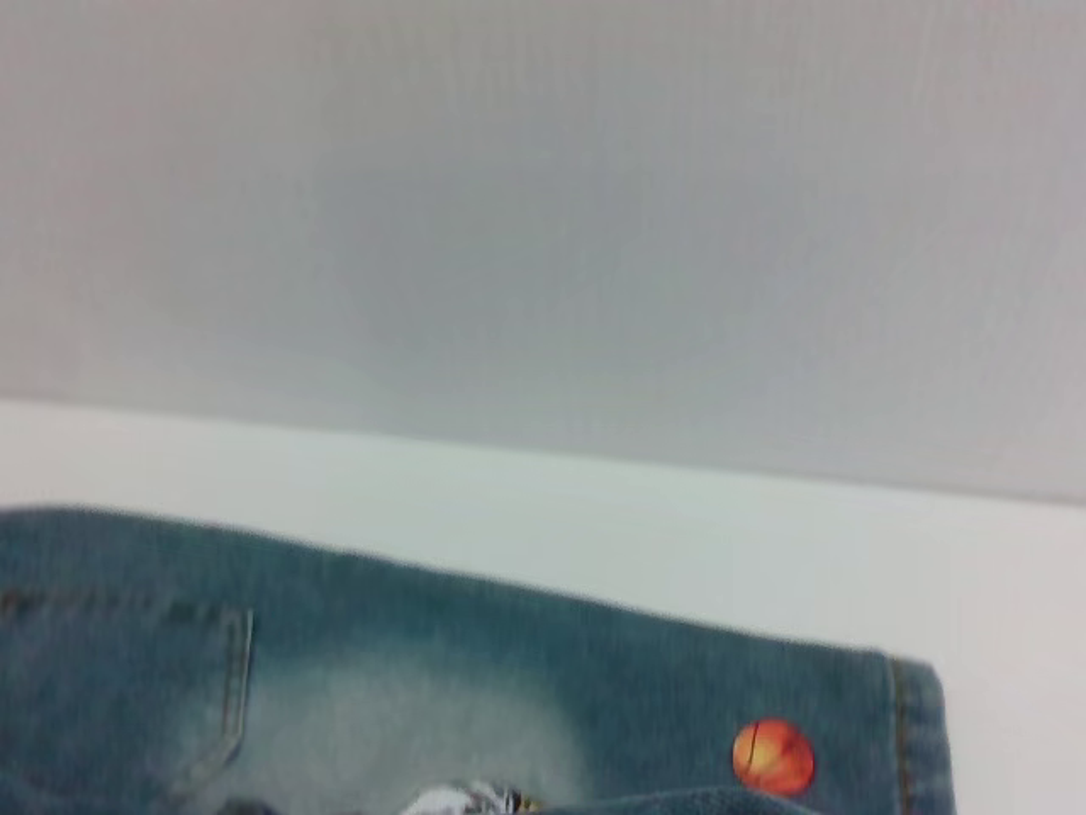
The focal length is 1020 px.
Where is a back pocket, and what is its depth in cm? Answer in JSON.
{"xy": [136, 678], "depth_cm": 39.7}
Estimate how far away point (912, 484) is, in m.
0.46
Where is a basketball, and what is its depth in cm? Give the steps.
Position in the image: (771, 754)
Edges: (733, 758), (813, 758)
Apparent span = 813 − 733 = 80 px
True span ≈ 2.7 cm
Depth = focal length × true span / apparent span = 1020 × 2.7 / 80 = 34.4 cm
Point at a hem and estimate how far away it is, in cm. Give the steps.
Position in the image: (910, 729)
Edges: (897, 738), (947, 734)
Apparent span = √((947 − 897)² + (738 − 734)²) = 50 px
True span ≈ 1.9 cm
Depth = focal length × true span / apparent span = 1020 × 1.9 / 50 = 38.8 cm
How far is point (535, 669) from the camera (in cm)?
38.9
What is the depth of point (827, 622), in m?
0.41
